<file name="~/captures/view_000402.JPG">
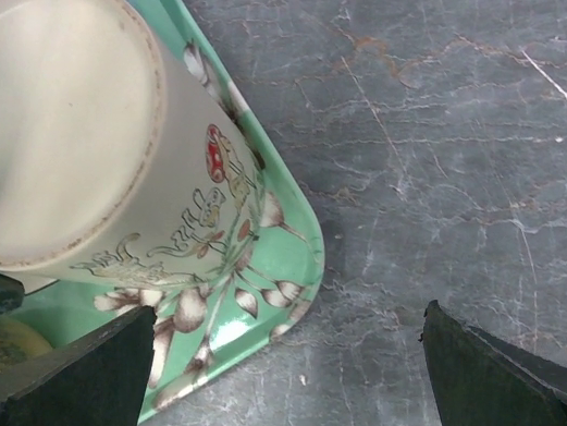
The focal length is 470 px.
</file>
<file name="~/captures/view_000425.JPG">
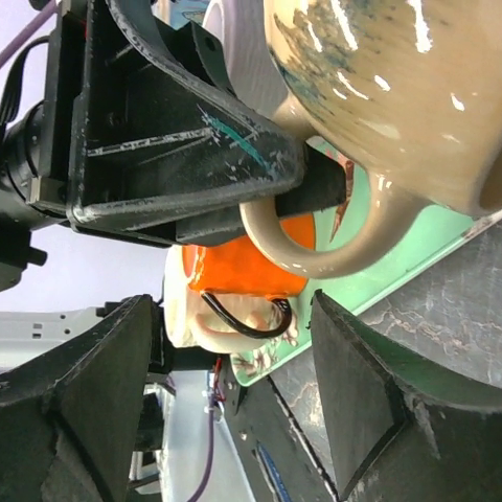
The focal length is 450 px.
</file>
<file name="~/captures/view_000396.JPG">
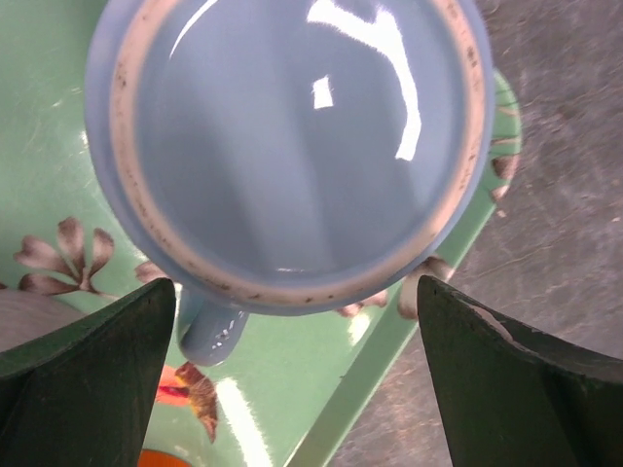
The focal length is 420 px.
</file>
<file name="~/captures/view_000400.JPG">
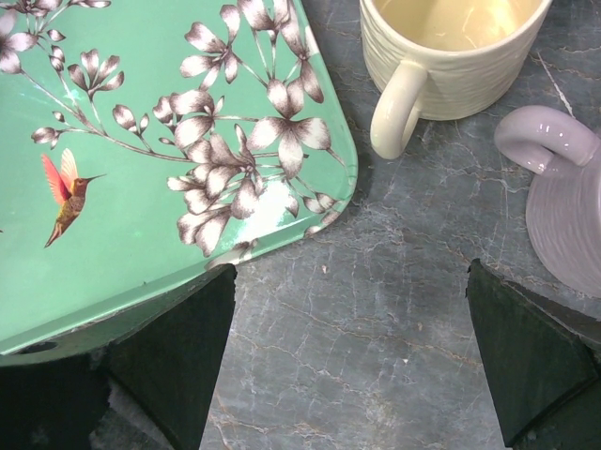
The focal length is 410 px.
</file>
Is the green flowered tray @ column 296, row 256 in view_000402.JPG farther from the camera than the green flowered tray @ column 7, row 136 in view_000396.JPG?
yep

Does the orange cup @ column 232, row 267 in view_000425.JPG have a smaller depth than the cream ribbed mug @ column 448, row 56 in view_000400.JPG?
nope

